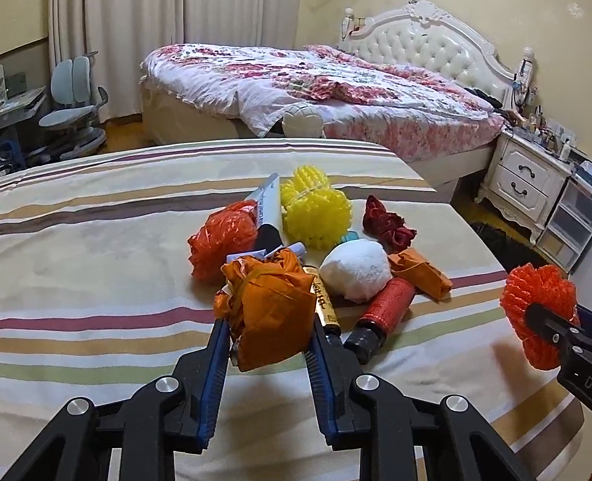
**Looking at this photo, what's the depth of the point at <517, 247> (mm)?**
447 mm

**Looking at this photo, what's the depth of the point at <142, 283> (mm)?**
201 mm

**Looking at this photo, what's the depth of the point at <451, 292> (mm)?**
232 mm

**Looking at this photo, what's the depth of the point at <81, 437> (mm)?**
45 mm

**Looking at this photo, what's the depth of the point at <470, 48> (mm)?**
1656 mm

